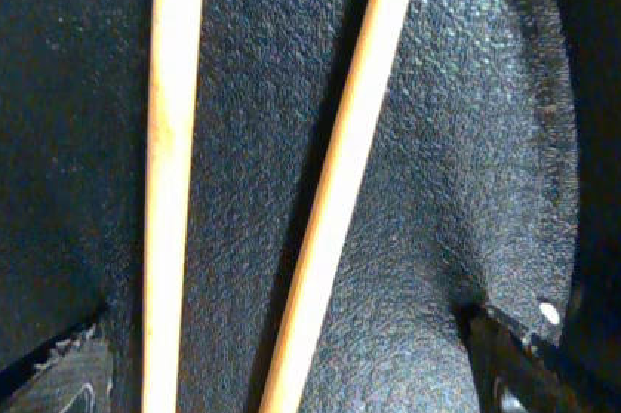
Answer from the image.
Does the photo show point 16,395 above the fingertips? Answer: No.
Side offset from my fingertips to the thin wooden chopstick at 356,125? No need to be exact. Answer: To line the gripper up with the thin wooden chopstick at 356,125, it needs to move 1 centimetre to the right.
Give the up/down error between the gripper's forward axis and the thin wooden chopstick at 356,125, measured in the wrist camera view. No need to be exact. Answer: In the end effector's frame, the thin wooden chopstick at 356,125's up/down displacement from the approach line is 4 centimetres up.
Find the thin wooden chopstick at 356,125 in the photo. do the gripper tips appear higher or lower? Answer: The gripper tips are lower in the photo.
